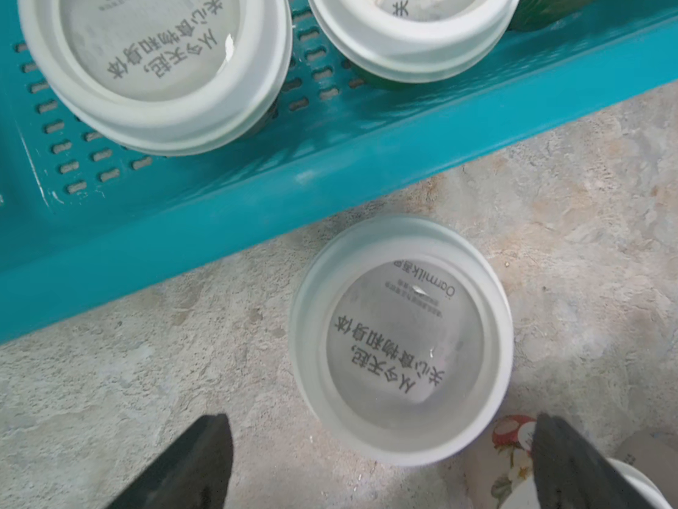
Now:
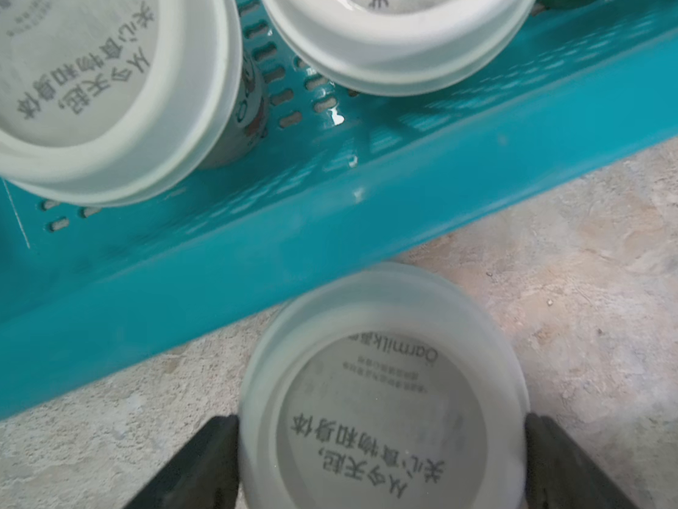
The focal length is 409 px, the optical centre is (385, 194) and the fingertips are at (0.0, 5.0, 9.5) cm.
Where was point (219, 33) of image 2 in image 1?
[280, 23]
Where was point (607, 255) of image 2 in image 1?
[551, 227]
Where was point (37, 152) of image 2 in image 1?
[131, 103]
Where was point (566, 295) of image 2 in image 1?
[519, 259]
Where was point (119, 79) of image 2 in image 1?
[193, 52]
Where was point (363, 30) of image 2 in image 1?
[394, 28]
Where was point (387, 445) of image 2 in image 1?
[406, 351]
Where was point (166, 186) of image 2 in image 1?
[226, 141]
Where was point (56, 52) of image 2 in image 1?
[140, 26]
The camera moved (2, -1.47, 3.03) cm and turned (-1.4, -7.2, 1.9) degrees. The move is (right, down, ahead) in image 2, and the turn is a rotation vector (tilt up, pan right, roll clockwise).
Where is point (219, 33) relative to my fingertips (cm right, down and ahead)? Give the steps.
Same point in image 1: (280, 23)
Lens distortion: small
With the camera's turn undone = (280, 23) rotated by (1.4, 7.2, -1.9) degrees = (327, 18)
Shift in x = 327 − 219 = 108 px
Pixels from centre = 327 − 385 = -58 px
Depth = (focal length × move right − pixels from centre × move ahead) / shift = (409 × 2 − (-58) × 3.03) / 108 = (818 − (-175.74)) / 108 = 993.74 / 108 = 9.2 cm
Right of the camera ≈ -3.7 cm
Down from the camera ≈ -3.4 cm
From the fingertips = (right, down, depth) − fingertips = (-3.7, -3.4, 9.2) − (0.0, 5.0, 9.5) = (-3.7, -8.4, -0.3) cm
Would the fingertips close on that exact spot? no
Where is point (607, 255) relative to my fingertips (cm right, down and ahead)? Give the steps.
Same point in image 1: (551, 227)
Lens distortion: small
With the camera's turn undone = (551, 227) rotated by (1.4, 7.2, -1.9) degrees = (615, 212)
Shift in y = 212 − 255 = -43 px
Pixels from centre = 212 − 194 = 18 px
Depth = (focal length × move down − pixels from centre × move ahead) / shift = (409 × (-1.47) − 18 × 3.03) / (-43) = (-601.23 − 54.54) / (-43) = -655.77 / (-43) = 15.3 cm
Right of the camera ≈ 8.3 cm
Down from the camera ≈ 2.1 cm
From the fingertips = (right, down, depth) − fingertips = (8.3, 2.1, 15.3) − (0.0, 5.0, 9.5) = (8.3, -2.9, 5.8) cm
Would the fingertips close on that exact spot? no
